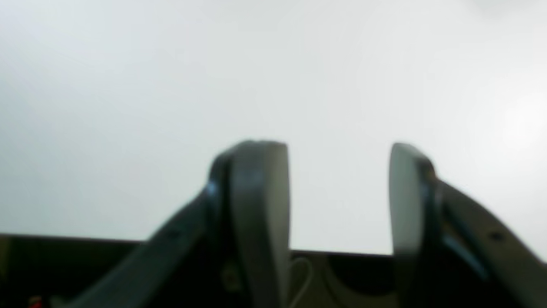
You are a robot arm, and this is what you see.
Point column 501, row 241 is at a depth of 71 mm.
Point column 203, row 96 appears at a camera distance of 211 mm.
The depth at point column 538, row 8 is 229 mm.
Point column 161, row 182 is at a depth of 204 mm.
